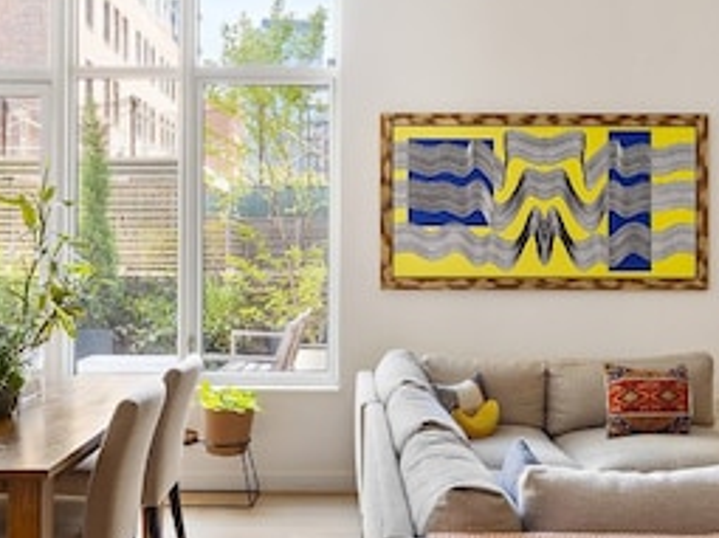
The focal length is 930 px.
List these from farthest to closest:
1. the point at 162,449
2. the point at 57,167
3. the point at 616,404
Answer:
the point at 57,167, the point at 616,404, the point at 162,449

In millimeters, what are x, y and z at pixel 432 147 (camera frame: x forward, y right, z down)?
(4970, 393, -651)

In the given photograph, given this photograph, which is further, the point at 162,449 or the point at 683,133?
the point at 683,133

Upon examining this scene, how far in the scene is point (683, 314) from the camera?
502 cm

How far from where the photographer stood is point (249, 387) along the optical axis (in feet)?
16.5

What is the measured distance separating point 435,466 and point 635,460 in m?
1.84

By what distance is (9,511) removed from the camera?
239 cm

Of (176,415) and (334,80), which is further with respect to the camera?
(334,80)

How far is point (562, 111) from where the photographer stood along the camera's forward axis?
16.4ft

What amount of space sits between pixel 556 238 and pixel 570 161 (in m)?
0.41

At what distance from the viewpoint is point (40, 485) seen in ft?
7.90

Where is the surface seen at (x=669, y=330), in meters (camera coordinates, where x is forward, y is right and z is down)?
(5.02, 1.67, 0.33)

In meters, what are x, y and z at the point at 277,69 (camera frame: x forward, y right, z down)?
(5.09, -0.45, -1.10)

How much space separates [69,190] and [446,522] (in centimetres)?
367

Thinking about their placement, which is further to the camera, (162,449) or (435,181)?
(435,181)

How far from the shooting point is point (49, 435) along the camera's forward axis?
9.23 feet

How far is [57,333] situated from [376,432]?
8.94 feet

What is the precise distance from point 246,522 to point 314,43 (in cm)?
255

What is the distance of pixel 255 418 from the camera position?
4895 millimetres

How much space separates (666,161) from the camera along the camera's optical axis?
16.3 ft

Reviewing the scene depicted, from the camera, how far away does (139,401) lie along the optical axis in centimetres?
273

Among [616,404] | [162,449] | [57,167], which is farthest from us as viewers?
[57,167]

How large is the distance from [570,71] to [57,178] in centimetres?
286
